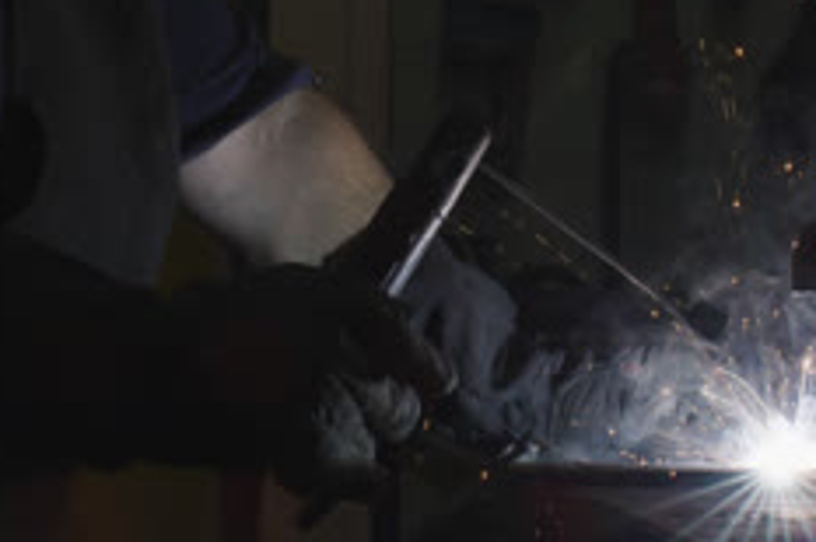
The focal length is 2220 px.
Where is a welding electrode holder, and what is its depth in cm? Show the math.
Location: (411, 229)
Endpoints: (299, 522), (460, 110)
Span in pixels = sqrt((460 - 299)^2 + (522 - 110)^2) = 442 px
Physical span ≈ 27.4 cm
Depth = focal length * physical span / span in pixels = 2220 * 27.4 / 442 = 137.6 cm
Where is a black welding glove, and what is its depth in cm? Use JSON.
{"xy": [159, 361], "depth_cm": 116.4}
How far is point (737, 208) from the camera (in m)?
1.91
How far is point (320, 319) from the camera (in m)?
1.21
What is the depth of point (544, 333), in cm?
157.7
